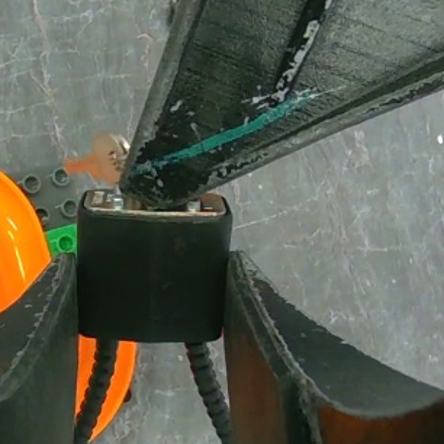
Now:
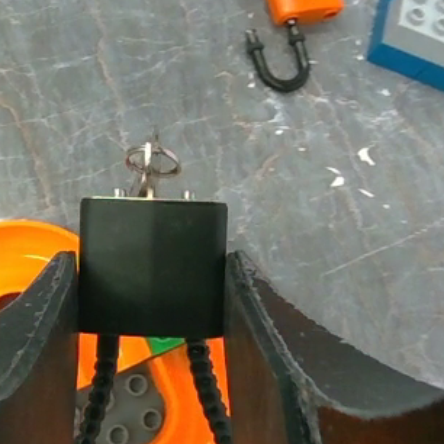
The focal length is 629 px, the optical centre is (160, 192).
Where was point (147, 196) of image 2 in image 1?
moved
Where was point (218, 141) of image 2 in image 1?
[131, 100]
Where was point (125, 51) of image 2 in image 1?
out of view
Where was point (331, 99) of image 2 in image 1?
hidden
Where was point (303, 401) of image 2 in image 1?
on the gripper
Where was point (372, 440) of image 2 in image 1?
on the gripper
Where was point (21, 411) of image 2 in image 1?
on the gripper
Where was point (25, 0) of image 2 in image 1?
out of view
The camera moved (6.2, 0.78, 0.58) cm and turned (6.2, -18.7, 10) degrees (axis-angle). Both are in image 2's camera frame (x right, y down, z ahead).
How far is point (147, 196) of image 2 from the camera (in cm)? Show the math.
Same point in image 1: it moved, so can't triangulate
Depth: about 14.3 cm
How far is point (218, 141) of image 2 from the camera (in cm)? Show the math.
Same point in image 1: (131, 100)
Lens distortion: small
With the camera's turn undone = (131, 100) rotated by (-6.2, 18.7, -10) degrees = (329, 155)
Shift in x = 329 - 218 = 111 px
Pixels from centre = 329 - 160 = 169 px
Depth = (focal length * move right - pixels from centre * move ahead) / shift = (629 * 6.2 - 169 * 0.58) / 111 = (3899.8 - 98.02) / 111 = 3801.78 / 111 = 34.3 cm
